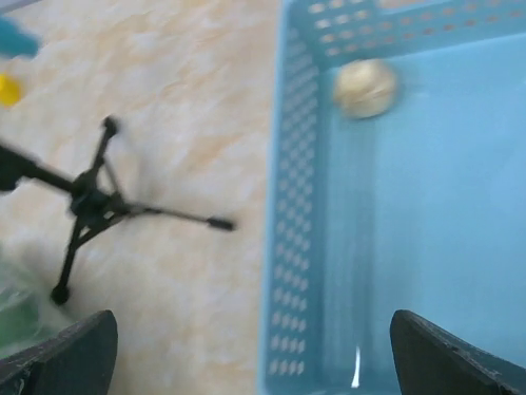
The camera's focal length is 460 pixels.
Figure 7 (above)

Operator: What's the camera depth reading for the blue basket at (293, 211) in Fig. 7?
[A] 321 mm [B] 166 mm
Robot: A
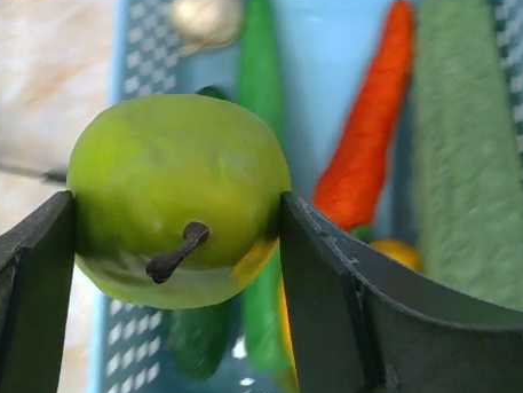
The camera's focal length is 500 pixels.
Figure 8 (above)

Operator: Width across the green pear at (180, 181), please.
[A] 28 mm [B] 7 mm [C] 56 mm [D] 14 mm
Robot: C
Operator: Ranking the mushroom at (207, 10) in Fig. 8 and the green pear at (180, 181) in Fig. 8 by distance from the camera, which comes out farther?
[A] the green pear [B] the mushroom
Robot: B
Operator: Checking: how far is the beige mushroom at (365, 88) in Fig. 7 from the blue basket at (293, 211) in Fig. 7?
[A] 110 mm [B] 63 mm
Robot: A
